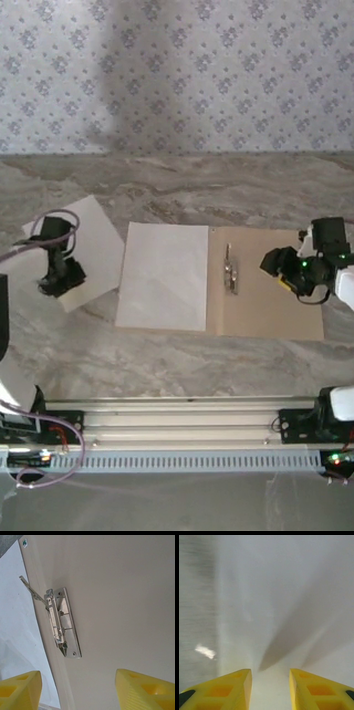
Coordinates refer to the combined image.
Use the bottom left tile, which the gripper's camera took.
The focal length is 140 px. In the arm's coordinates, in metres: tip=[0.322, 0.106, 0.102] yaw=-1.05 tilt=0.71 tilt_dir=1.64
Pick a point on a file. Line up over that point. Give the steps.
File: pixel (7, 607)
Where the gripper would land: (124, 644)
Error right in the picture ≈ -0.247 m
Error up in the picture ≈ 0.038 m
Picture right, in the arm's axes = (cos(yaw), sin(yaw)) = (cos(-1.05), sin(-1.05)) = (0.498, -0.867)
Picture up, in the arm's axes = (-sin(yaw), cos(yaw)) = (0.867, 0.498)
Move = error right * picture right + error up * picture up = -0.247 * (0.498, -0.867) + 0.038 * (0.867, 0.498) = (-0.090, 0.233) m
New position = tip + move = (0.322, 0.106) + (-0.090, 0.233) = (0.232, 0.339) m
Distance to move = sqrt((-0.090)^2 + 0.233^2) = 0.250 m
Lined up before the move (within 0.02 m)? 0.250 >= 0.02, so no
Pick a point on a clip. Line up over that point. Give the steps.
Clip: pixel (60, 623)
Where the gripper would land: (124, 644)
Error right in the picture ≈ -0.091 m
Error up in the picture ≈ 0.018 m
Picture right, in the arm's axes = (cos(yaw), sin(yaw)) = (cos(-1.05), sin(-1.05)) = (0.498, -0.867)
Picture up, in the arm's axes = (-sin(yaw), cos(yaw)) = (0.867, 0.498)
Move = error right * picture right + error up * picture up = -0.091 * (0.498, -0.867) + 0.018 * (0.867, 0.498) = (-0.030, 0.088) m
New position = tip + move = (0.322, 0.106) + (-0.030, 0.088) = (0.292, 0.194) m
Distance to move = sqrt((-0.030)^2 + 0.088^2) = 0.093 m
Lined up before the move (within 0.02 m)? 0.093 >= 0.02, so no
